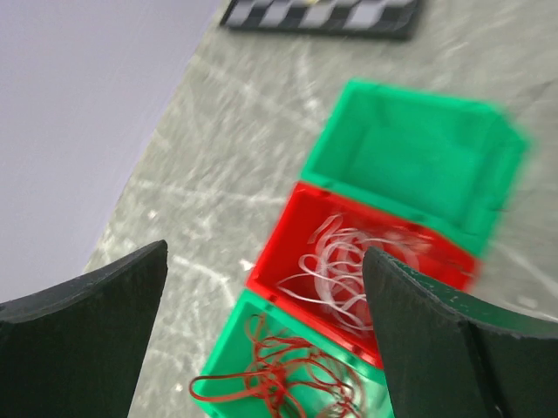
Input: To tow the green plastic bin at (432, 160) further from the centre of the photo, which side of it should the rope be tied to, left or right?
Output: Right.
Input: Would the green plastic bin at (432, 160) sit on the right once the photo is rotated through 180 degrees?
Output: No.
